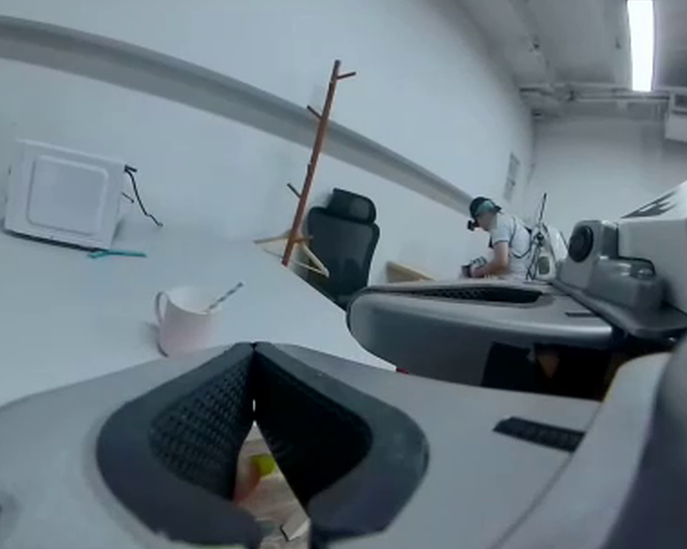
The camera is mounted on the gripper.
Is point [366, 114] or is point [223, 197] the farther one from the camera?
point [366, 114]

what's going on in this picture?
a robot's gripper is near a white table with a mug and a white boxy object on it, while a coat rack, a dark office chair and a person in a cap are in the background.

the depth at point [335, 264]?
1.67 m

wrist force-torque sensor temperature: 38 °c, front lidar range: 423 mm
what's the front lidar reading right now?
the front lidar reads 423 mm.

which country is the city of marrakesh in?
morocco

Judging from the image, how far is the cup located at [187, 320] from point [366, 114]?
1.55 m

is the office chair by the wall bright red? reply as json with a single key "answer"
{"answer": "no"}

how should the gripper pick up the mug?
gently by the handle, keeping it upright

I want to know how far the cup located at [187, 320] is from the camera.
0.34 m

